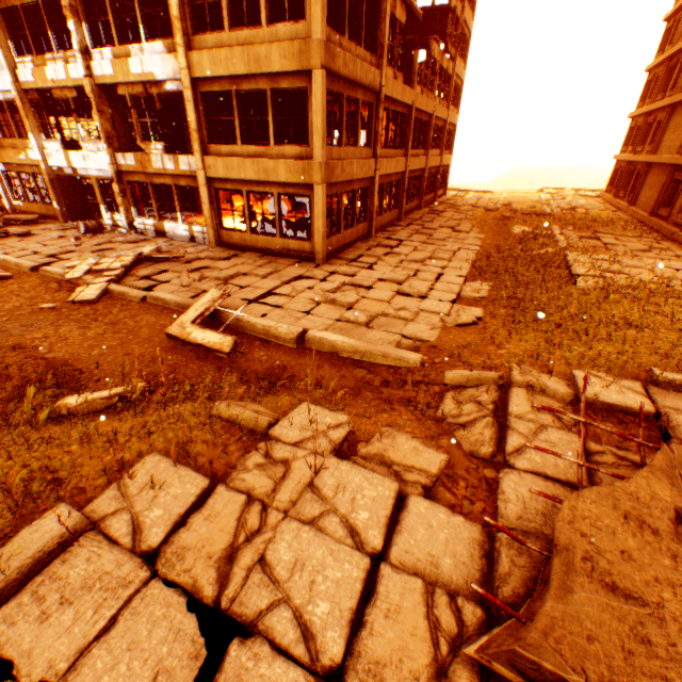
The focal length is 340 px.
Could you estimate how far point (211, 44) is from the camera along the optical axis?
1082 centimetres

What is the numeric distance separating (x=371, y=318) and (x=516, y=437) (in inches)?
192

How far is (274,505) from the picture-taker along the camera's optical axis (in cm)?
318

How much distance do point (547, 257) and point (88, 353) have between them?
1517 centimetres

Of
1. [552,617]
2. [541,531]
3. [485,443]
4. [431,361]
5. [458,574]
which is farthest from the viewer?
[431,361]

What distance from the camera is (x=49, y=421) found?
4762mm

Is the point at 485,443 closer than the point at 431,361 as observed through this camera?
Yes

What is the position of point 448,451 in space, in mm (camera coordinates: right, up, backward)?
(1271, -1309, -4047)

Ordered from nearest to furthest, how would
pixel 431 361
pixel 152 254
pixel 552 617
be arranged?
pixel 552 617 → pixel 431 361 → pixel 152 254

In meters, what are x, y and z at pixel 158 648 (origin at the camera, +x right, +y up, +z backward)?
(-1.23, -2.07, -2.29)

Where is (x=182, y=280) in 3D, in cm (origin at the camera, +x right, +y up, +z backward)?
(-493, 188, -1062)

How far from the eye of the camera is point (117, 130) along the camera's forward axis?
14359 mm

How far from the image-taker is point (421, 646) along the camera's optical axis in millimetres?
2307

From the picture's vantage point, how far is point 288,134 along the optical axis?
24.6 meters

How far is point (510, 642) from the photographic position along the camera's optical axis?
6.75 feet

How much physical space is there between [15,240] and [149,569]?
17.8 meters

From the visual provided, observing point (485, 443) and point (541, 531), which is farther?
point (485, 443)

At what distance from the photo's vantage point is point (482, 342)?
7234 millimetres

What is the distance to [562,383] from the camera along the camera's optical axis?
16.9 feet

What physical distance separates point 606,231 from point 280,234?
1685cm

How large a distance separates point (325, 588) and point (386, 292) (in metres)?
8.26

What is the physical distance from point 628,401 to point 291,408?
462 centimetres

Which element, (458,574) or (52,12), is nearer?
(458,574)
